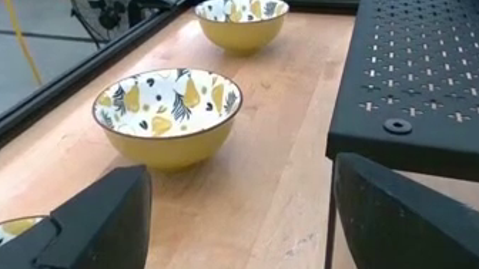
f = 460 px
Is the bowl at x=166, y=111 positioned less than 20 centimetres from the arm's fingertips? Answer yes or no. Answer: no
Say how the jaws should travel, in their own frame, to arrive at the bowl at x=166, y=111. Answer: left 4.0 centimetres / down 11.2 centimetres / forward 30.5 centimetres
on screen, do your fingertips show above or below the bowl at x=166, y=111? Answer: below
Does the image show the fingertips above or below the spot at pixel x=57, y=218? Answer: above
